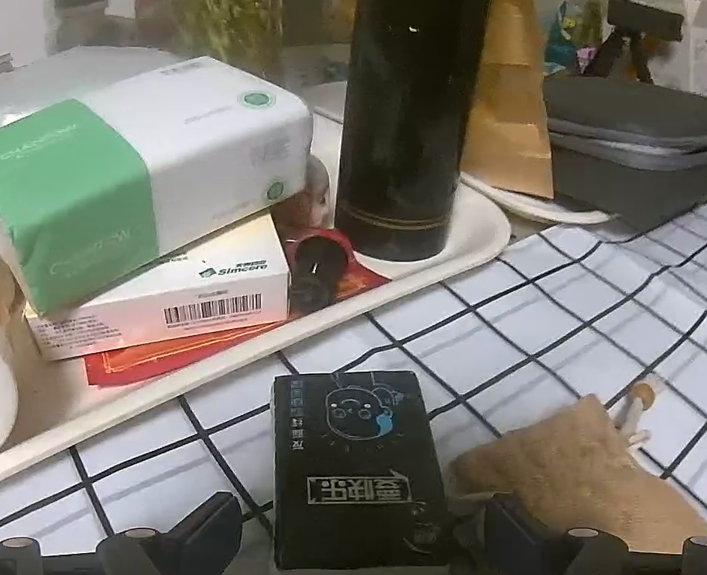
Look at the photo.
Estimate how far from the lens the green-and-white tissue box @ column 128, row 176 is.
184 millimetres
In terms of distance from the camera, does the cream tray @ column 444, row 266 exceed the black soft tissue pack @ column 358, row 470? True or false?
true
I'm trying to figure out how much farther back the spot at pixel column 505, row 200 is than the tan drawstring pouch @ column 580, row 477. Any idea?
171 millimetres
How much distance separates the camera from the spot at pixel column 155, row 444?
186 millimetres
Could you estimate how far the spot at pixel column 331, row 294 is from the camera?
252 millimetres
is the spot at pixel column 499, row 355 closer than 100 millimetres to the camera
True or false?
false
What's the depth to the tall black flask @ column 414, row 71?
244 millimetres
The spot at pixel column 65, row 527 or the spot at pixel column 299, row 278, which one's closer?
the spot at pixel column 65, row 527
